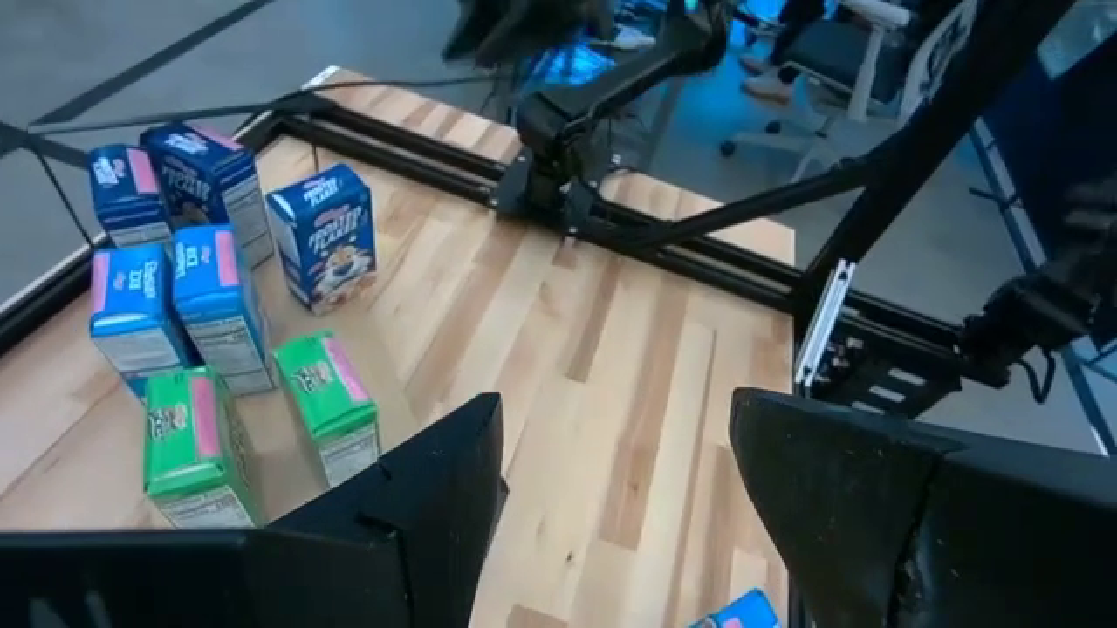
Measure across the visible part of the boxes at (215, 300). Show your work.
Real size ≈ 13.6 cm
Endpoints: (198, 225), (237, 393)
Size in pixels = √((237 − 198)² + (393 − 225)²) = 172 px
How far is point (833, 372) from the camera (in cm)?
83.3
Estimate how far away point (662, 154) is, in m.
2.700
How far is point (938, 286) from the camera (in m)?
2.548
